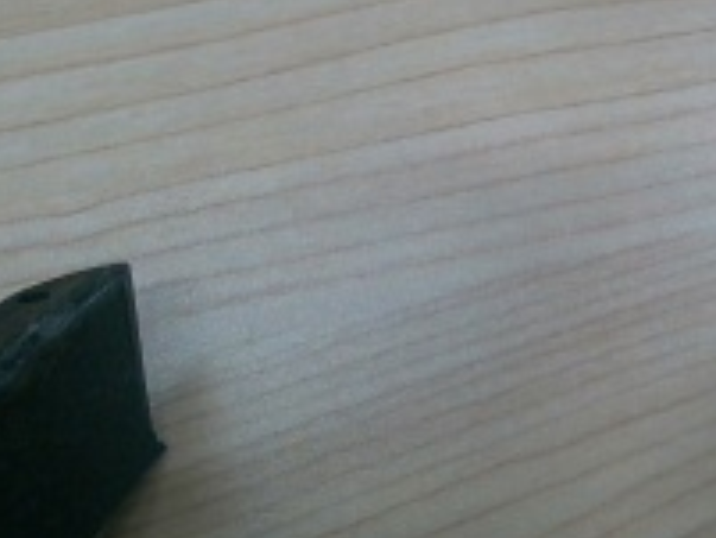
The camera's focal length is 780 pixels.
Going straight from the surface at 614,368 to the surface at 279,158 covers 0.056 meters.
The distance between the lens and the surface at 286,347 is 0.103 meters.
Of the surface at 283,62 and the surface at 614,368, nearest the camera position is the surface at 614,368.
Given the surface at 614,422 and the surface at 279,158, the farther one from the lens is the surface at 279,158.
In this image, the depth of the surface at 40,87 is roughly 0.125 meters.
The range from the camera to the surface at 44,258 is 0.112 meters.
